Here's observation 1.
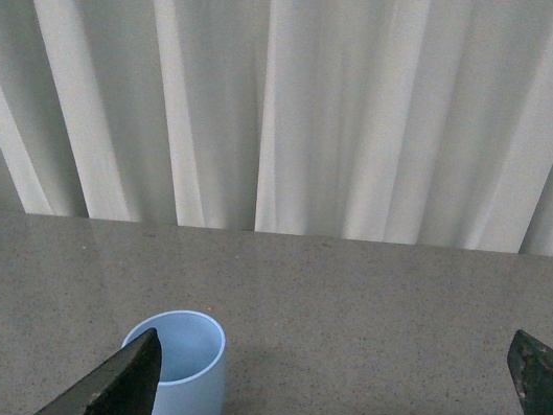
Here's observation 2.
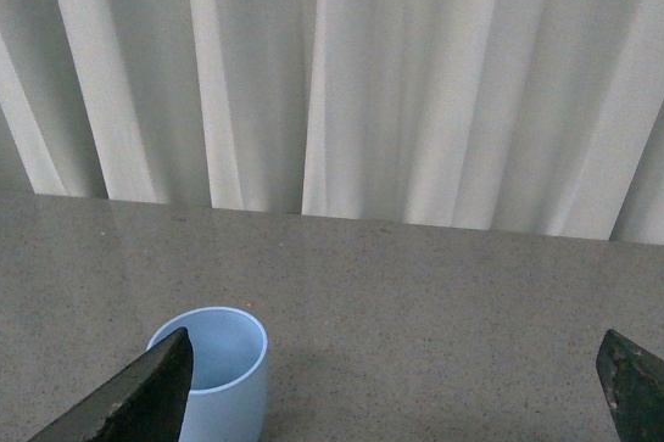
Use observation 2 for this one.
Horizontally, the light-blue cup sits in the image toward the left.
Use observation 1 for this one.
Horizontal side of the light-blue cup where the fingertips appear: right
